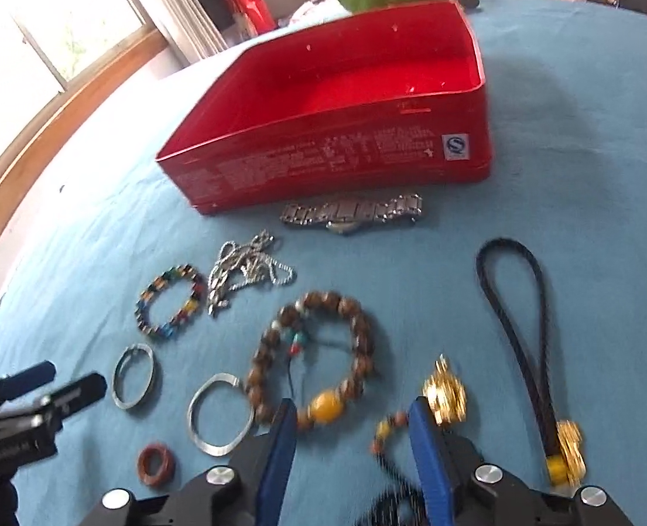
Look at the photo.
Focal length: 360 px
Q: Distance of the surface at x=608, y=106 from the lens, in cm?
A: 22.2 centimeters
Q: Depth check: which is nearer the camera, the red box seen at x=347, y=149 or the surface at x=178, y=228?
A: The red box seen at x=347, y=149
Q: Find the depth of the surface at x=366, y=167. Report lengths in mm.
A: 231 millimeters
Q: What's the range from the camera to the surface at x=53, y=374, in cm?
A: 23.2 centimeters
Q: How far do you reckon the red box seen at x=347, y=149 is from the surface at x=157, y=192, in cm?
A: 25.4 centimeters
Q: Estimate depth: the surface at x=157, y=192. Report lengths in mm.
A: 374 millimeters
